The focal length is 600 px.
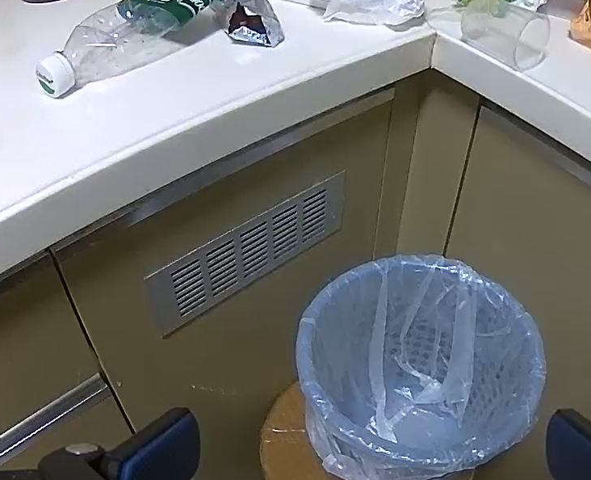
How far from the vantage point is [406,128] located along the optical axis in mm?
632

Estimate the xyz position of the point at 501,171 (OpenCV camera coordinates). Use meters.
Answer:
(0.202, -0.069, 0.567)

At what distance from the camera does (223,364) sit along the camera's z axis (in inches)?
25.63

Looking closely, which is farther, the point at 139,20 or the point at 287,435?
the point at 287,435

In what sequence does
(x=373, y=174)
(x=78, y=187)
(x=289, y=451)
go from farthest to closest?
(x=289, y=451)
(x=373, y=174)
(x=78, y=187)

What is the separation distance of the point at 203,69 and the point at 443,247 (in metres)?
0.37

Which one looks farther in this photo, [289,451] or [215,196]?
[289,451]

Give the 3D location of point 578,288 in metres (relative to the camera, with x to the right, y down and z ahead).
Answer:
(0.277, 0.046, 0.545)

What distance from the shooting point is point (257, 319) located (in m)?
0.65

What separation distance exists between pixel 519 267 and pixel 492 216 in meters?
0.06

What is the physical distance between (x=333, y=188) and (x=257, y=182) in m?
0.11

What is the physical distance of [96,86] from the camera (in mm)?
462

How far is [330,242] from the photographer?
25.98 inches

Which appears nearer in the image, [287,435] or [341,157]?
[341,157]

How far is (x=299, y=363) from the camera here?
55.7cm

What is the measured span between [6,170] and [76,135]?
57 millimetres

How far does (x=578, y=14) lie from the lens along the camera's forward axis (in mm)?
562

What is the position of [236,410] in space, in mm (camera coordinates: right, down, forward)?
(-76, 210, 727)

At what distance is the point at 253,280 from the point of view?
1.980 feet

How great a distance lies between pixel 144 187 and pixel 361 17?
0.852ft

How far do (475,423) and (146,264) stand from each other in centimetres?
42.1

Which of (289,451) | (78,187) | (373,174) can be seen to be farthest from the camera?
(289,451)

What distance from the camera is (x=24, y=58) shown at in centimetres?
50.8
